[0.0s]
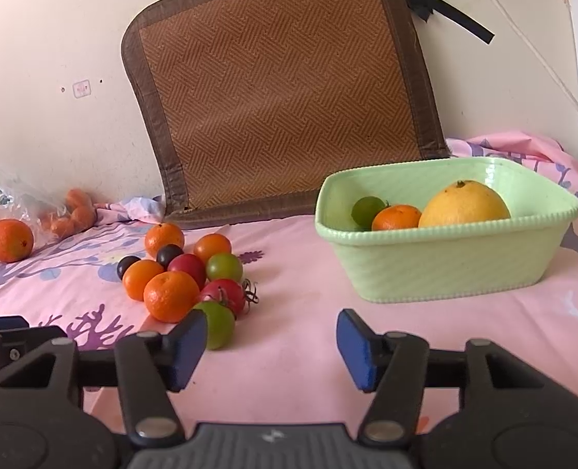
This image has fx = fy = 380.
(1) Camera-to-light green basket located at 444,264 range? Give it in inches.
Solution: 8.0
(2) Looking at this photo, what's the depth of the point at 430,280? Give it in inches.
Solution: 8.3
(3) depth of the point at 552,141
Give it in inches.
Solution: 16.9
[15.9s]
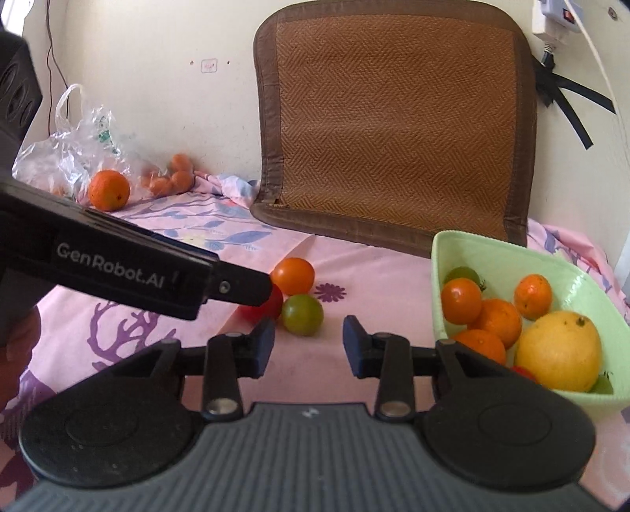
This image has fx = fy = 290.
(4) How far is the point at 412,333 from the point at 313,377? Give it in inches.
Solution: 3.2
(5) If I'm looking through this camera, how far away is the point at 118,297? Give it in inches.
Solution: 2.9
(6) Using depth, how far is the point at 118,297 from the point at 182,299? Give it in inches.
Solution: 0.9
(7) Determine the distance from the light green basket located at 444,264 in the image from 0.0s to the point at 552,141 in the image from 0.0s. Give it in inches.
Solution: 15.2
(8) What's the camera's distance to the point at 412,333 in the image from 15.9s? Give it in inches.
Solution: 7.6
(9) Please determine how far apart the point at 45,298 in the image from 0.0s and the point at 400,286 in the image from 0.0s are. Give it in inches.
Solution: 12.1
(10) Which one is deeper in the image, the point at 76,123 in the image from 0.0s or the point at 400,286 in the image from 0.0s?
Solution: point at 76,123 in the image from 0.0s
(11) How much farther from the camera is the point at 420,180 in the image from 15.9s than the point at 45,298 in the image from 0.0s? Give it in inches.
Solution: 1.8
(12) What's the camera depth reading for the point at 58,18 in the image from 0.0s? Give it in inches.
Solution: 18.0
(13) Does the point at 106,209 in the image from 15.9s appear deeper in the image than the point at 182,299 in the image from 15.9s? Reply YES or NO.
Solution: YES.
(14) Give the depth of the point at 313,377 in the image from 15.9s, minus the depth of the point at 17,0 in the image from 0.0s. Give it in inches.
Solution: -11.3
